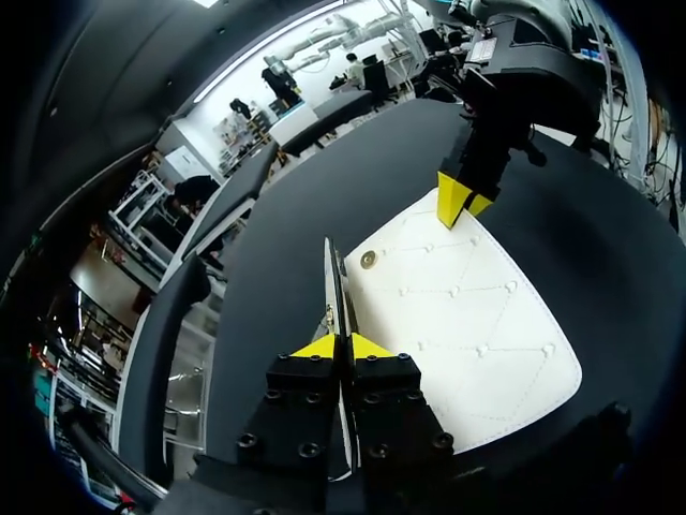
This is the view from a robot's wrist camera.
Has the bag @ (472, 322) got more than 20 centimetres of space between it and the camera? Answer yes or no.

No.

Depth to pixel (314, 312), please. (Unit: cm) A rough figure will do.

Approx. 28 centimetres.

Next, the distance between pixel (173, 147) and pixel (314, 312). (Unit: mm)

Approx. 6134 millimetres.

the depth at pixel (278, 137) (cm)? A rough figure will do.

Approx. 138 centimetres.

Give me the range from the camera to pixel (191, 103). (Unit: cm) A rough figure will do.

Approx. 361 centimetres.

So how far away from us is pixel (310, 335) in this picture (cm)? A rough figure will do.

Approx. 26 centimetres.

